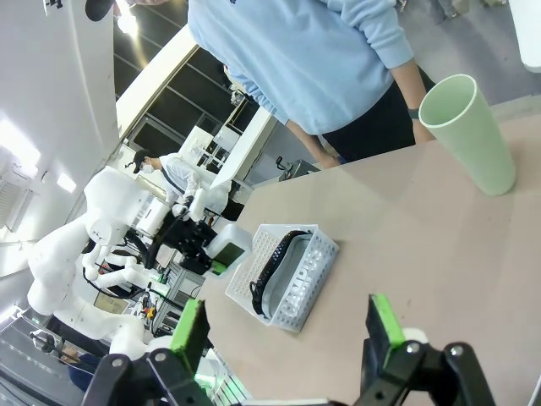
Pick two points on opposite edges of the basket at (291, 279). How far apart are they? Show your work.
Actual size ≈ 21.3 cm
Edge pixels: (258, 320), (307, 224)
Size in pixels = √((307 − 258)² + (320 − 224)²) = 108 px
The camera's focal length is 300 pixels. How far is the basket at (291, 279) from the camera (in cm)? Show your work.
Distance = focal length × actual size / size in pixels = 300 × 21.3 / 108 = 59.2 cm
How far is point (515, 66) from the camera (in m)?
1.34
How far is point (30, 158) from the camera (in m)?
2.37
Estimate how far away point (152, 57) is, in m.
4.41
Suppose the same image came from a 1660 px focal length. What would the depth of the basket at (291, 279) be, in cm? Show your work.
Distance = focal length × actual size / size in pixels = 1660 × 21.3 / 108 = 327.4 cm
